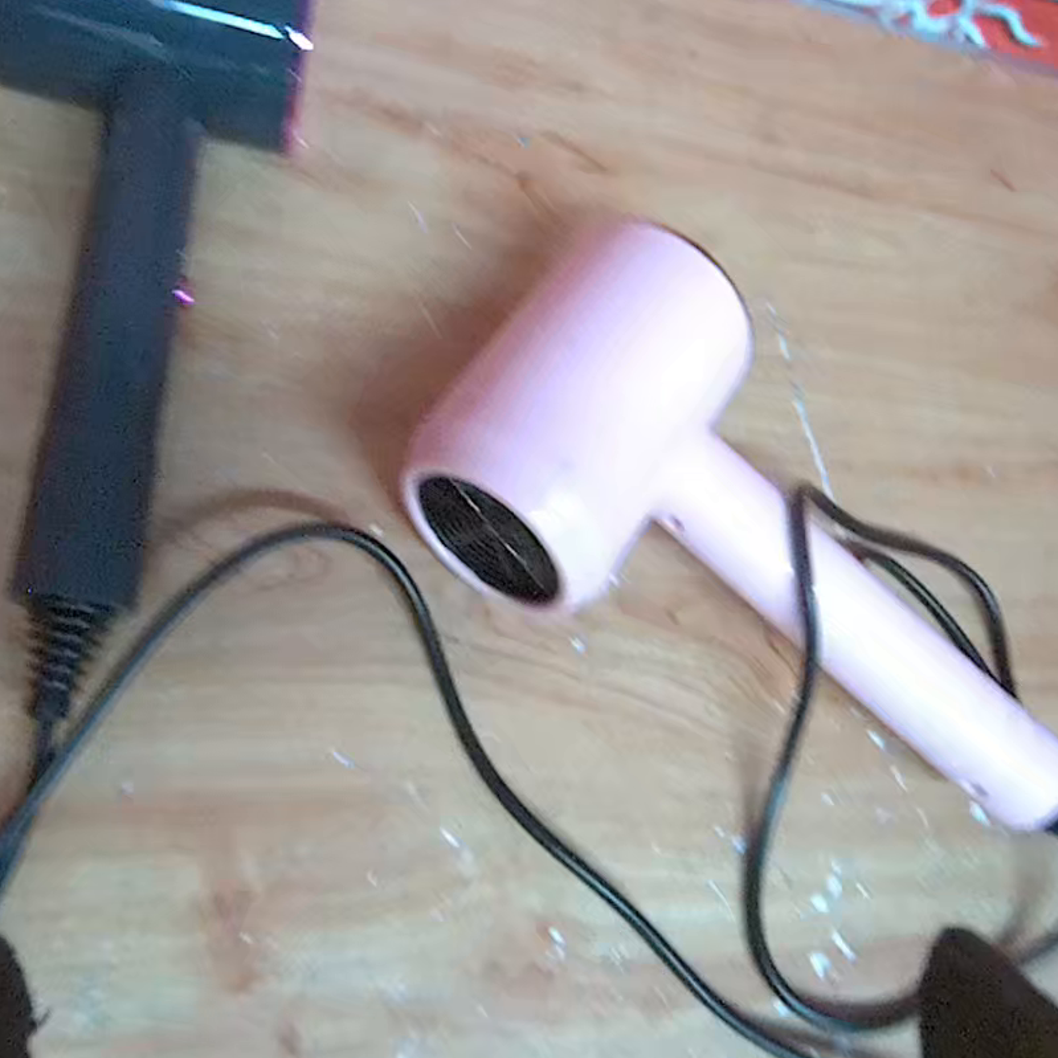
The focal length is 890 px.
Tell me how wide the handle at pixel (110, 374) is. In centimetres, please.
2.9 centimeters
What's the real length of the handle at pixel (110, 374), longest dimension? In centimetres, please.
15.9 centimeters
